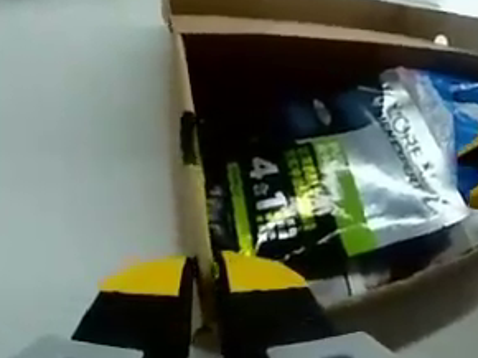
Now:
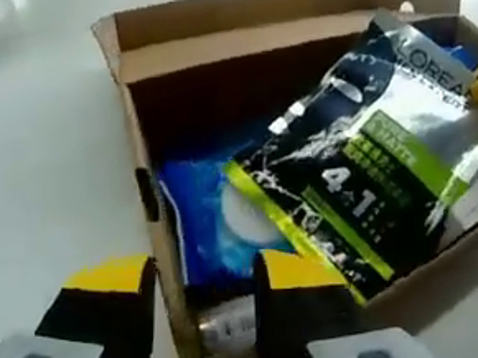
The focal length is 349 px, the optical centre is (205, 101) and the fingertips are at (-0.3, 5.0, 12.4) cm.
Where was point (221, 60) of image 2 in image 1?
[280, 35]
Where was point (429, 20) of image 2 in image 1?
[462, 54]
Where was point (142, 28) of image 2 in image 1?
out of view
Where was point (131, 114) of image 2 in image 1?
[181, 61]
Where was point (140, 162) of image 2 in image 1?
[188, 106]
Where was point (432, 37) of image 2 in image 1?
[461, 71]
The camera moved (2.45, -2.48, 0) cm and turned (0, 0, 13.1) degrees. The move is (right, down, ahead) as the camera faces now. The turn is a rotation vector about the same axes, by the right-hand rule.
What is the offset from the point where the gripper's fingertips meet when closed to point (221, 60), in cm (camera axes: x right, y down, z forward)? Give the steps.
Match in image 1: (280, 35)
Lens distortion: small
With the camera's turn undone = (280, 35) rotated by (0, 0, -13.1) degrees = (263, 20)
Shift in x = 263 - 221 = 42 px
Pixels from centre = 263 - 205 = 58 px
Depth = (focal length × move right - pixels from centre × move ahead) / shift = (349 × 2.45 - 58 × 0) / 42 = (855.05 - 0) / 42 = 855.05 / 42 = 20.4 cm
Right of the camera = (x - centre x) × depth / focal length = (221 - 205) × 20.4 / 349 = 0.9 cm
Down from the camera = (y - centre y) × depth / focal length = (60 - 101) × 20.4 / 349 = -2.4 cm
From the fingertips = (right, down, depth) - fingertips = (0.9, -2.4, 20.4) - (-0.3, 5.0, 12.4) = (1.2, -7.4, 8.0) cm
Between the fingers? no
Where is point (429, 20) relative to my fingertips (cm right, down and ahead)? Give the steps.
Match in image 1: (462, 54)
Lens distortion: too large to triangulate
Estimated depth ≈ 23.9 cm
Right of the camera ≈ 18.4 cm
Down from the camera ≈ -6.6 cm
From the fingertips = (right, down, depth) - fingertips = (18.4, -6.6, 23.9) - (-0.3, 5.0, 12.4) = (18.7, -11.6, 11.5) cm
Between the fingers? no
